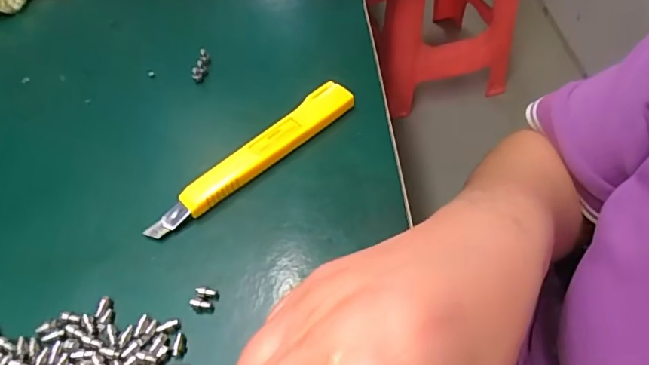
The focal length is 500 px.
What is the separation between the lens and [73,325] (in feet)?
0.767

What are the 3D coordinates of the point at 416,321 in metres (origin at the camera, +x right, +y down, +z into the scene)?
(0.030, 0.044, 0.159)

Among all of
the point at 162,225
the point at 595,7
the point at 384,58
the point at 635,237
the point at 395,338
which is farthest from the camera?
the point at 595,7

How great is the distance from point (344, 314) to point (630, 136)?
18.4 centimetres

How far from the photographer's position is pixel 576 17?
4.409 ft

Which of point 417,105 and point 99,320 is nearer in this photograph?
point 99,320

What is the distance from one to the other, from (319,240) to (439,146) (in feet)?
4.141

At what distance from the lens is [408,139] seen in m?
1.408

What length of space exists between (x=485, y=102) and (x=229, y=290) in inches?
49.77

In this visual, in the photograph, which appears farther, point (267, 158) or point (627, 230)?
point (267, 158)

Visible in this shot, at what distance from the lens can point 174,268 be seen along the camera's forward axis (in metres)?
0.251

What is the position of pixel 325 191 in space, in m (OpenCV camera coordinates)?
(0.001, 0.005, 0.266)

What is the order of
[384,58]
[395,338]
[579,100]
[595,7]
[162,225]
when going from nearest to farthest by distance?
[395,338] → [162,225] → [579,100] → [384,58] → [595,7]

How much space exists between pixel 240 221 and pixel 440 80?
107.1cm

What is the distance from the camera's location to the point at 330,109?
0.956 feet

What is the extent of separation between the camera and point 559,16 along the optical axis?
1.317m

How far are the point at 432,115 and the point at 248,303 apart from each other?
1.191 metres

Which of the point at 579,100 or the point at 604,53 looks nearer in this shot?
the point at 579,100

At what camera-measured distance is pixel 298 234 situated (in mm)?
252

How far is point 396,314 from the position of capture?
0.161 m

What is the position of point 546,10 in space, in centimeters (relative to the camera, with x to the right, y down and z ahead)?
(59.5, -46.0, 128.0)

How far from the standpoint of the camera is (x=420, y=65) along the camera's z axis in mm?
1202

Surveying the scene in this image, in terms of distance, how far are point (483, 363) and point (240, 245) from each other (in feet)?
0.439
